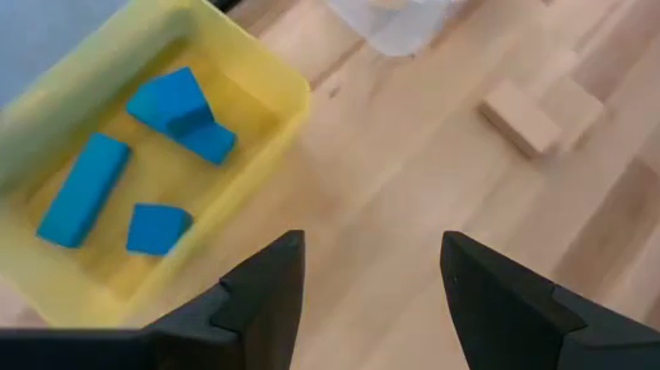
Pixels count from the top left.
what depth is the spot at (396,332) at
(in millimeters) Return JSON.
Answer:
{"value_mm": 277}
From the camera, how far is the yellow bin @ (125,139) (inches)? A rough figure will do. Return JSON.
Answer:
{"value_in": 12}
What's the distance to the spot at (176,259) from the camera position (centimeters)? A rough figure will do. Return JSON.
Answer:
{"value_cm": 23}
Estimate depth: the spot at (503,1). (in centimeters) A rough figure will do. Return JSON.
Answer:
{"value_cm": 35}
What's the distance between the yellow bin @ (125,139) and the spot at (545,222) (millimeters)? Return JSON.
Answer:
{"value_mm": 314}
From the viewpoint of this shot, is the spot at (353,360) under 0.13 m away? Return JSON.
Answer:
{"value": false}
